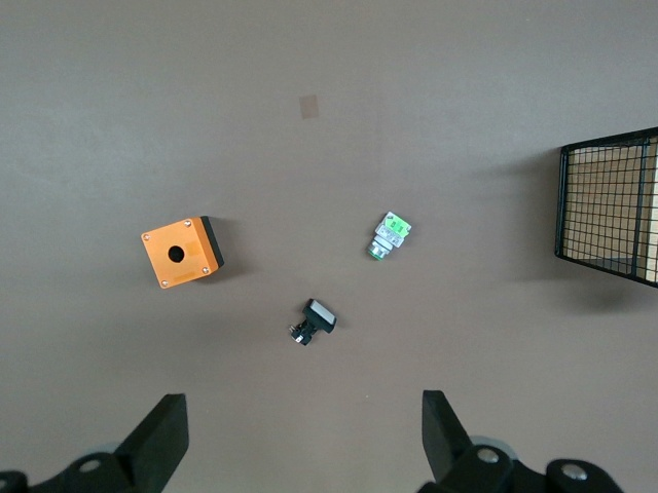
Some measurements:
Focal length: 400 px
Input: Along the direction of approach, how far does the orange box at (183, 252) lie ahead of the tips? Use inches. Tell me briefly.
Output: Around 14.0 in to go.
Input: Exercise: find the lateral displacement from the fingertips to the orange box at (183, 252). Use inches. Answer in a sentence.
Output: I'd say 7.2 in left.
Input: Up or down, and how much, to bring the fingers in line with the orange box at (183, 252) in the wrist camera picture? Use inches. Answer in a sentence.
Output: Offset is 1.2 in up.
